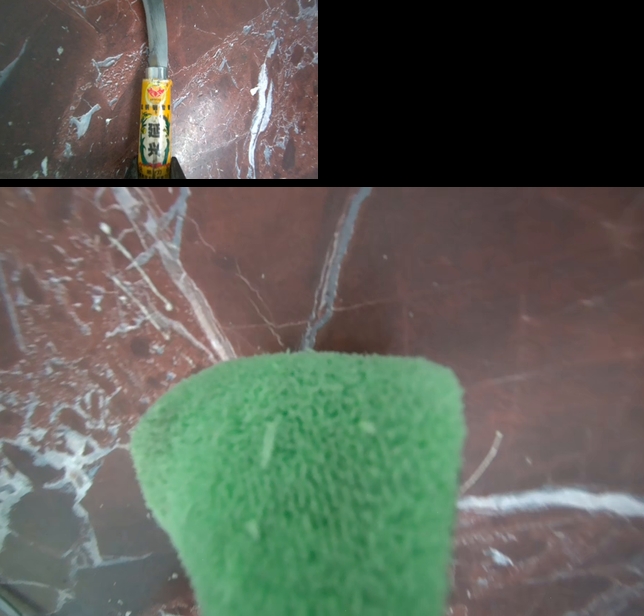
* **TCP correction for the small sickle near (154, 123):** right: 0.000 m; up: 0.041 m
